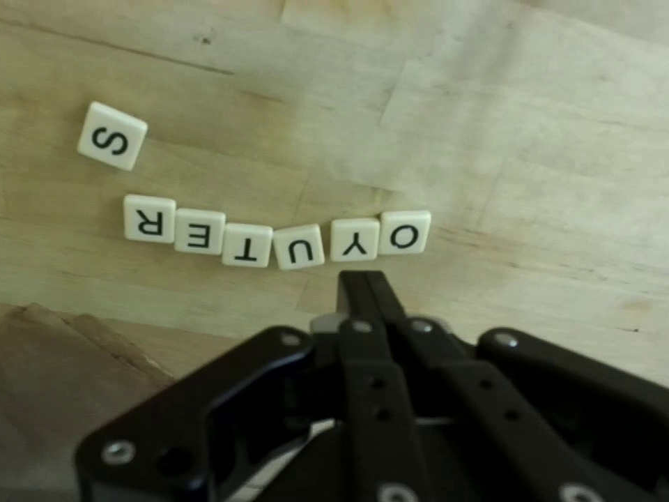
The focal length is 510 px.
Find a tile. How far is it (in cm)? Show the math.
Pixel: (198, 230)
Opposite edges: (176, 229), (221, 234)
Span in pixels = sqrt((221 - 176)^2 + (234 - 229)^2) = 45 px
Physical span: about 1.7 cm
Depth = focal length * physical span / span in pixels = 510 * 1.7 / 45 = 19.3 cm
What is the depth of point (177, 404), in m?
0.097
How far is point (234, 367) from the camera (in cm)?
10.9
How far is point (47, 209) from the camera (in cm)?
19.1
